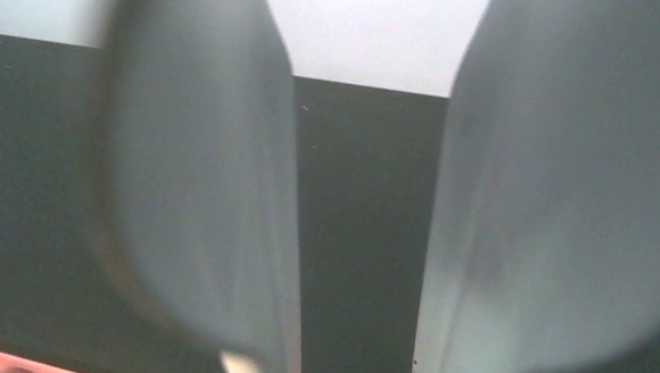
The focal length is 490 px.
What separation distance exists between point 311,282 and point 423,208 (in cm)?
12.2

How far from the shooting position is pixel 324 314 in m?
0.380

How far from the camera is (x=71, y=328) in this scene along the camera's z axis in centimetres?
38.7

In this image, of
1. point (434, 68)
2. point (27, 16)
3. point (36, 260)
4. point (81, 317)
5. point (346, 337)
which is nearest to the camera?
point (346, 337)

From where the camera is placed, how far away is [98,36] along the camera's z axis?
0.666 meters

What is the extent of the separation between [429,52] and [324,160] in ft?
0.569

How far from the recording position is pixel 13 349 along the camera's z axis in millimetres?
378

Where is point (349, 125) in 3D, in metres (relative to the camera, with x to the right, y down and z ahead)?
(0.022, -0.065, 0.521)

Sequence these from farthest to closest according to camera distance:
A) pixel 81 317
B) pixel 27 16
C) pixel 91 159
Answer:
pixel 27 16 → pixel 91 159 → pixel 81 317

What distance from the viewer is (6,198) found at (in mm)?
481

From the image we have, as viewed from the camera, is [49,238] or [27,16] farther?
[27,16]

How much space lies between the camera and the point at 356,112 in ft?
1.757

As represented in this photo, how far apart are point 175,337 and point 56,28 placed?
1.691 ft

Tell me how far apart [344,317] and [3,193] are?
1.168 ft

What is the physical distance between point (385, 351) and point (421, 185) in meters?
0.164

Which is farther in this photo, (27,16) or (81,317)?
(27,16)

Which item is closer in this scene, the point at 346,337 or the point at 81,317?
the point at 346,337

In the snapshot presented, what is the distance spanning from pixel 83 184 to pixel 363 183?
27.2 cm

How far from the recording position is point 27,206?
18.63 inches

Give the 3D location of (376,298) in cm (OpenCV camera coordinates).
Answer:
(3.7, 8.7, 38.7)

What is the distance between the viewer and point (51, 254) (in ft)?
1.424

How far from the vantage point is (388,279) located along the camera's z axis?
0.398 meters

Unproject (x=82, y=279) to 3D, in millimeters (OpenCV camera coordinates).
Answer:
(-204, 76, 416)
